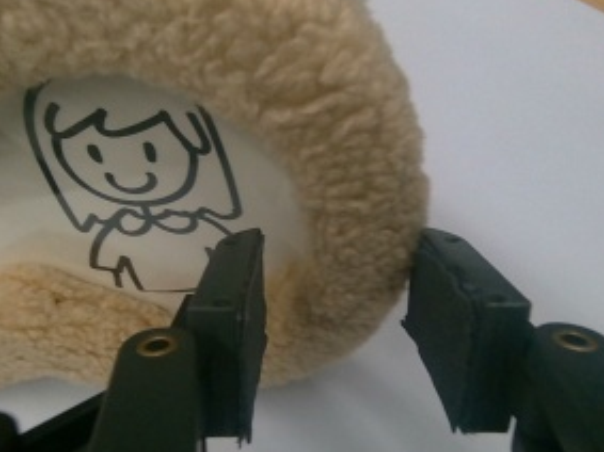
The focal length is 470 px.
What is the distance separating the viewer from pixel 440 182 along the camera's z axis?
197 millimetres

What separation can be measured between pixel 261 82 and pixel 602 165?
0.184 meters

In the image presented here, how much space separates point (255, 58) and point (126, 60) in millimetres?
21

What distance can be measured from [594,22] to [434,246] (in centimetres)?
22.6

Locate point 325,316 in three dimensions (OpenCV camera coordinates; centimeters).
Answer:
(0.5, 2.1, 10.6)

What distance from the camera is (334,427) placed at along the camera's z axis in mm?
152

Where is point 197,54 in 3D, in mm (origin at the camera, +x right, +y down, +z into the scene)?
(-17, -28, 75)

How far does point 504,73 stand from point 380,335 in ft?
0.482

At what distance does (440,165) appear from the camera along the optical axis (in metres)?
0.201

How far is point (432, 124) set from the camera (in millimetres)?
212

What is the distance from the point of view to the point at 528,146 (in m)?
0.206

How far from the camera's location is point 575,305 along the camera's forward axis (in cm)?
17.0

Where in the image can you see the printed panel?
(135,195)

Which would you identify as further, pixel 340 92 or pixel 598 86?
pixel 598 86

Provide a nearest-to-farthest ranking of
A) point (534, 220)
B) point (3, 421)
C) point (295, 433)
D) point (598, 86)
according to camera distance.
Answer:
point (3, 421) < point (295, 433) < point (534, 220) < point (598, 86)

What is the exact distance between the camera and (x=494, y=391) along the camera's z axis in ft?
0.247

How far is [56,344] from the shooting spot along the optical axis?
129 mm
